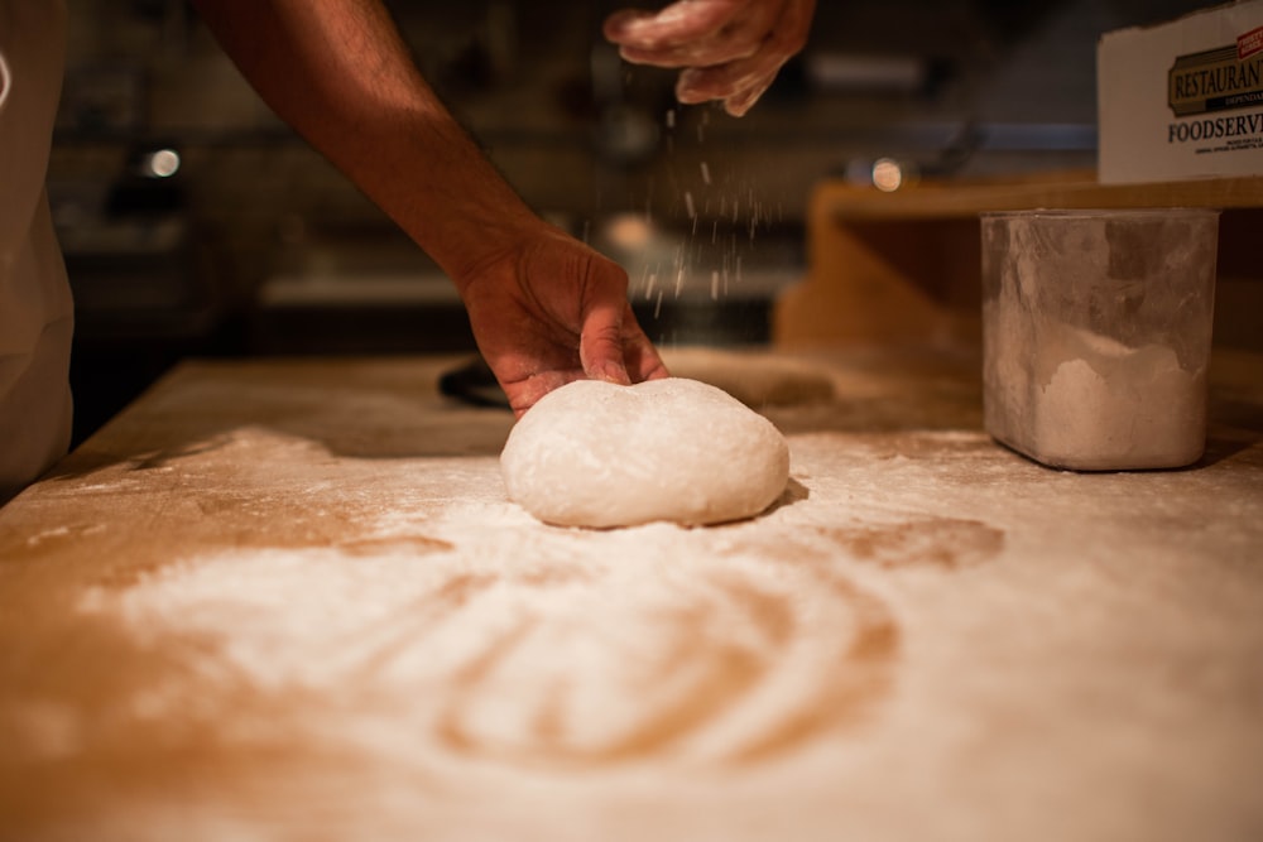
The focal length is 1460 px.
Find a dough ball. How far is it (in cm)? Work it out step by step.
Pixel: (644, 456)
Endpoints: (500, 456), (788, 456)
Apparent size = 788 - 500 = 288 px
Real size ≈ 17.0 cm
Distance = focal length · real size / apparent size = 1460 · 17.0 / 288 = 86.2 cm
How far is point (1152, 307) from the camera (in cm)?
90.4
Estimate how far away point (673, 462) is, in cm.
84.7
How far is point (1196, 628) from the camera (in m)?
0.710
